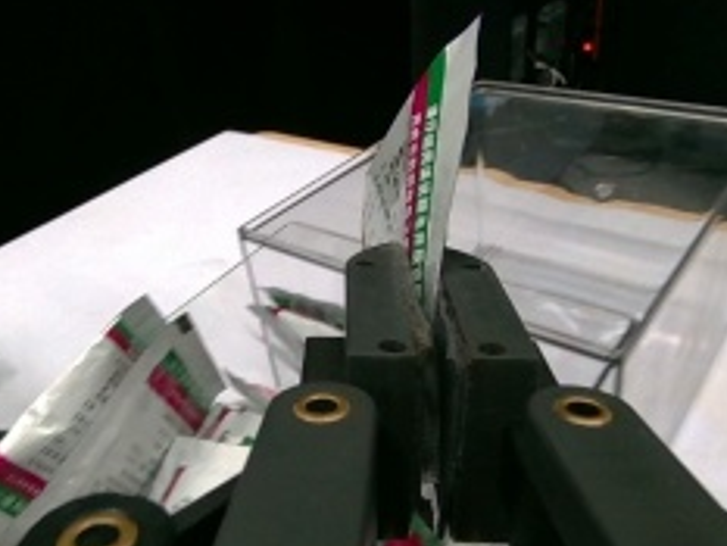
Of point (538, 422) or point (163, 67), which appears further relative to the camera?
point (163, 67)

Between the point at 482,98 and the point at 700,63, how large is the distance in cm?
147.0

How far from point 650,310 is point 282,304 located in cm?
13.6

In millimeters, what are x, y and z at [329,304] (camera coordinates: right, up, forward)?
(-13, -12, 253)

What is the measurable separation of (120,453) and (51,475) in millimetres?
20

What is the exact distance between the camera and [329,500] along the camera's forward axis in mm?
58

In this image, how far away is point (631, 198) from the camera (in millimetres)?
361

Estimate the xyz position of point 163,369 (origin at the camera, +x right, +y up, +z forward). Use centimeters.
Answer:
(-6.3, -3.1, 21.5)

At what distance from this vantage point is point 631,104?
1.103ft

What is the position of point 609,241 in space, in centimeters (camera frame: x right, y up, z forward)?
(13.9, 1.8, 38.3)

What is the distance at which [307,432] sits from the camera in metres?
0.068

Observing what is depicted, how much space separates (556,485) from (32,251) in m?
0.527

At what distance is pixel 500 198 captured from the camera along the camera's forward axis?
0.415 metres

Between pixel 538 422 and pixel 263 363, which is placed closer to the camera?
pixel 538 422

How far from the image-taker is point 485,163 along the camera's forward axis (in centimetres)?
40.9

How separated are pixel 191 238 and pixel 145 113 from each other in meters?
0.899

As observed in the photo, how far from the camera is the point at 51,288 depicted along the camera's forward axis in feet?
1.529

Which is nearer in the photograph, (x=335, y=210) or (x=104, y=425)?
(x=104, y=425)

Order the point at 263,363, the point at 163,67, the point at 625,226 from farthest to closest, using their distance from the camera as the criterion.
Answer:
the point at 163,67, the point at 625,226, the point at 263,363

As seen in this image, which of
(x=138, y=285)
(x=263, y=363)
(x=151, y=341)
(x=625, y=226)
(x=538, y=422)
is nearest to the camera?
(x=538, y=422)

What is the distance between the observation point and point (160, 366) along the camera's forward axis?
0.213 metres

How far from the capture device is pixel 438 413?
8.9 centimetres

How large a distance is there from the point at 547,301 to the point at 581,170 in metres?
0.075
